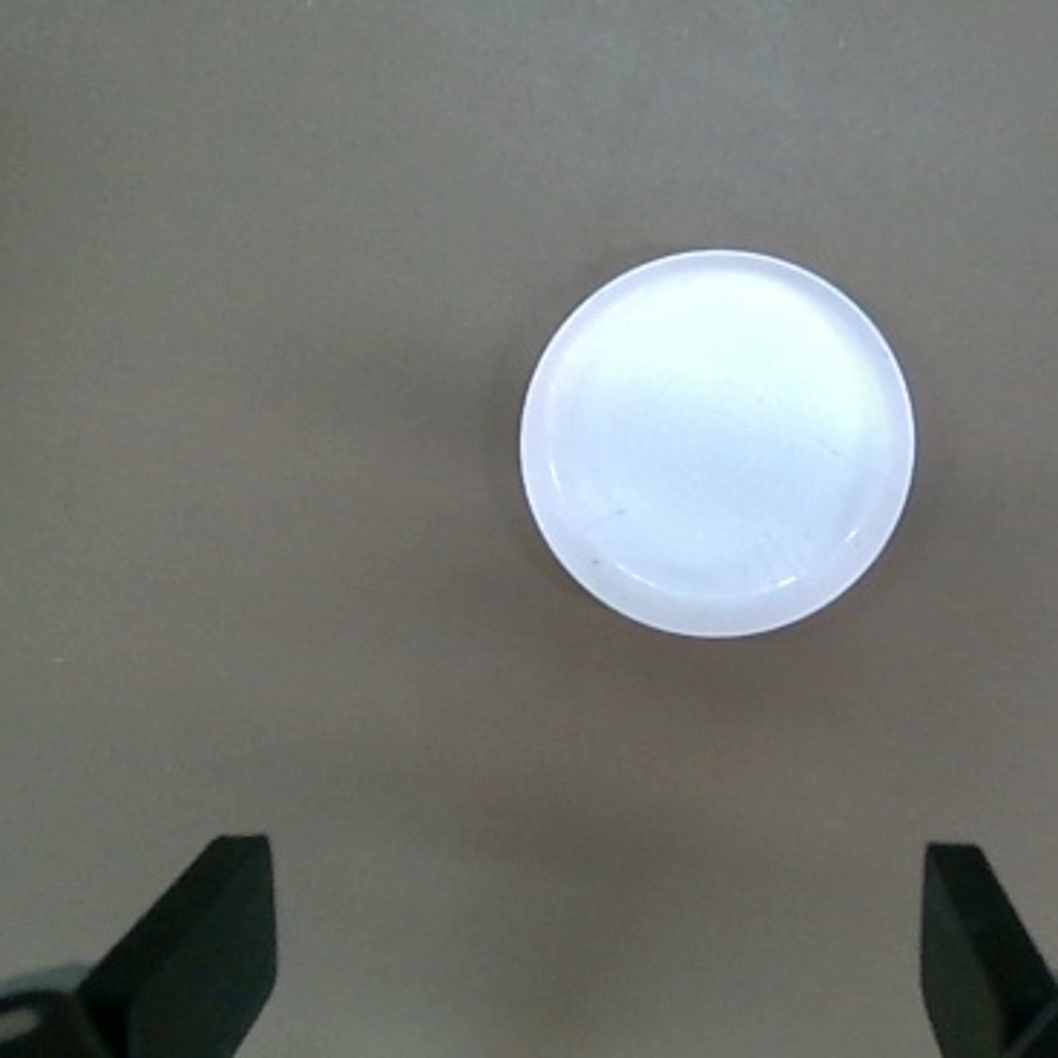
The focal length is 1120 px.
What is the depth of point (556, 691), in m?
0.57
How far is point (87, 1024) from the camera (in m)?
0.11
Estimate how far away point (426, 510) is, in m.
0.55
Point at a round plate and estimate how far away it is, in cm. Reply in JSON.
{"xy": [717, 415], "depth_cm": 53.5}
